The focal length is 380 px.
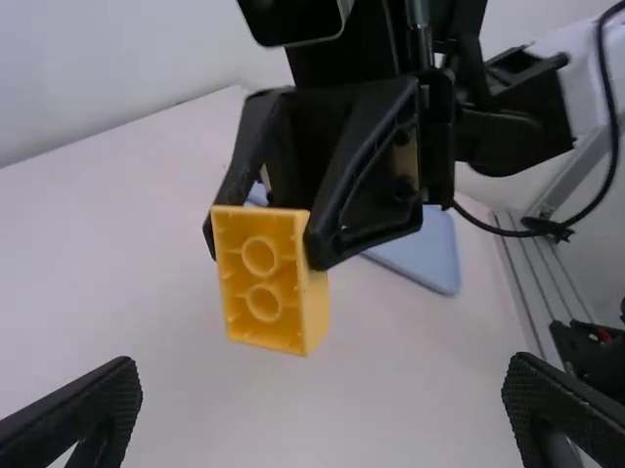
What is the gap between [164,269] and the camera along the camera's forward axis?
389 mm

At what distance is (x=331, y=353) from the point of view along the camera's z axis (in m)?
0.383

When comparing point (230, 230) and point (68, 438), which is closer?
point (68, 438)

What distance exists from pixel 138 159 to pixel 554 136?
1.592 feet

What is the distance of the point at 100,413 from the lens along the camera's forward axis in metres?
0.079

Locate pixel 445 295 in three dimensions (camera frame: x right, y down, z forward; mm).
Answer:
(192, 89, 545)

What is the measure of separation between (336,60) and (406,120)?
5.3cm

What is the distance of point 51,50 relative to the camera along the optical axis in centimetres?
43.4

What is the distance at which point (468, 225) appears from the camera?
30.99 inches

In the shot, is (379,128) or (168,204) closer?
(379,128)

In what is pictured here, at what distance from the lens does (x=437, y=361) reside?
432 mm

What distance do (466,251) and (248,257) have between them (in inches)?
25.17

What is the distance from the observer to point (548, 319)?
55.8 cm

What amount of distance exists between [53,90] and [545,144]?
0.517 meters

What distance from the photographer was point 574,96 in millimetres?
220

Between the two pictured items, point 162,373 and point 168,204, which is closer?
point 162,373

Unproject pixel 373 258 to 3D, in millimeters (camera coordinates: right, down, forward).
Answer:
(86, 35, 543)

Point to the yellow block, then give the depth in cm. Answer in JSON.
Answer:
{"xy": [262, 281], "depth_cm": 12.2}
